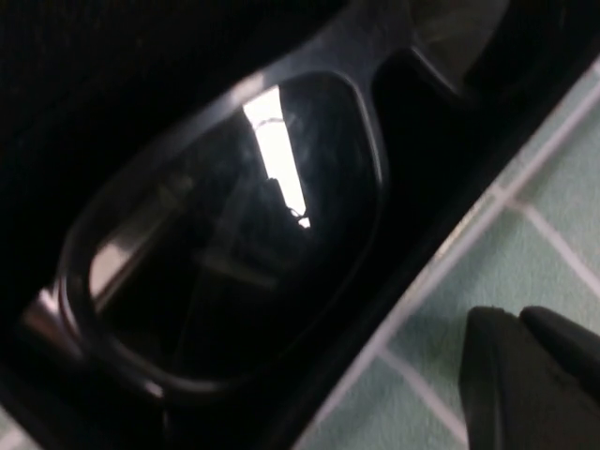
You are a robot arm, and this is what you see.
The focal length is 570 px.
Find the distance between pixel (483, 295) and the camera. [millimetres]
131 millimetres, roughly.

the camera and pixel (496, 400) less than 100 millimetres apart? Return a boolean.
true

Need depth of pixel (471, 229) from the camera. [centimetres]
Somewhere near 13.4 centimetres.

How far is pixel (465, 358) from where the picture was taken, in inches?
Approximately 4.5 inches.

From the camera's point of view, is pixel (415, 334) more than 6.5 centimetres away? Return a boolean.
true

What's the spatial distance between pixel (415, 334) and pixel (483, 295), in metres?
About 0.019 metres.

